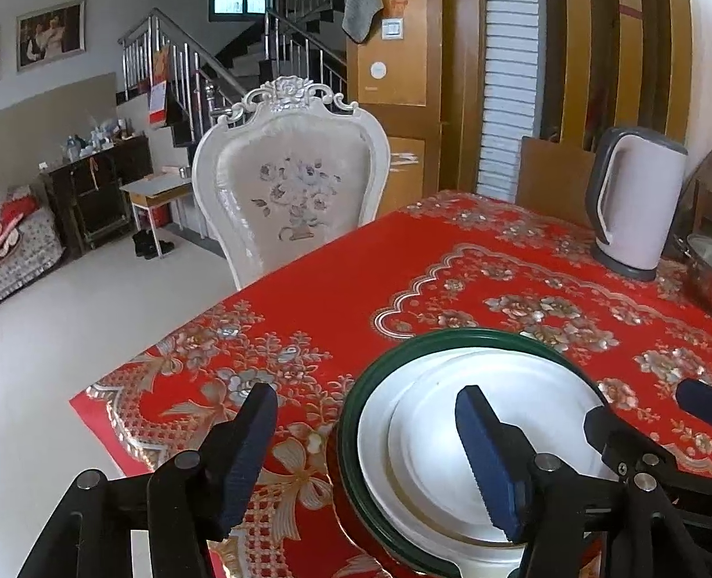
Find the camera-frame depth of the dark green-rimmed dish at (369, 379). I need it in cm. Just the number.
21.3
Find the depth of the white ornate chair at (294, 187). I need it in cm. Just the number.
82.8
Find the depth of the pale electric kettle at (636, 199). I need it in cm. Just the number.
42.5
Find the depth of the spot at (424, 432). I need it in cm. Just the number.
18.3
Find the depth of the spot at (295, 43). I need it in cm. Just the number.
284.8
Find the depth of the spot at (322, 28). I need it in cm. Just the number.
302.6
